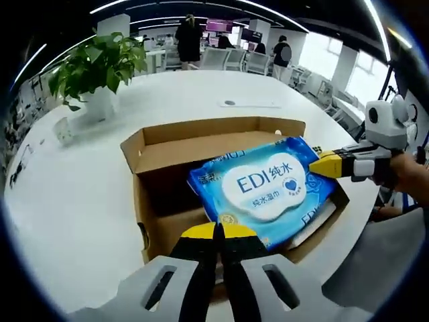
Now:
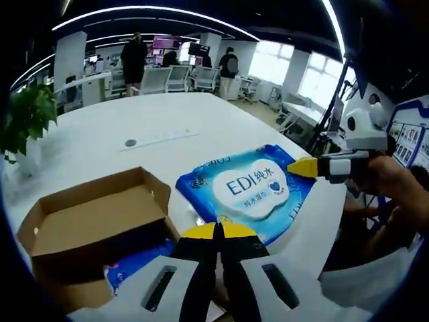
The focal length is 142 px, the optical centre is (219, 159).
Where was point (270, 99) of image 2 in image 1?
[319, 93]
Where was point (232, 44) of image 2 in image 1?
[283, 33]
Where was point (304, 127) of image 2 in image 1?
[350, 125]
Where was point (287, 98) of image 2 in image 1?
[337, 94]
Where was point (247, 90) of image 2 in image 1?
[298, 80]
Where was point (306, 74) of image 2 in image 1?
[354, 73]
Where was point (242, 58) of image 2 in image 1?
[293, 48]
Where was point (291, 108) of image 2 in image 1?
[341, 104]
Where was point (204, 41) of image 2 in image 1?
[254, 27]
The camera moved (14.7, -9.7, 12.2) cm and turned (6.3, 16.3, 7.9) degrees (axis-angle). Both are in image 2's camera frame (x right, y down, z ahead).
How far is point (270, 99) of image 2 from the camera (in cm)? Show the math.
In image 1: (319, 93)
Lens distortion: too large to triangulate
Depth by eye ≈ 446.1 cm
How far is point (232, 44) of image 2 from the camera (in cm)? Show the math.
In image 1: (283, 33)
Lens distortion: too large to triangulate
Depth by eye ≈ 487.8 cm
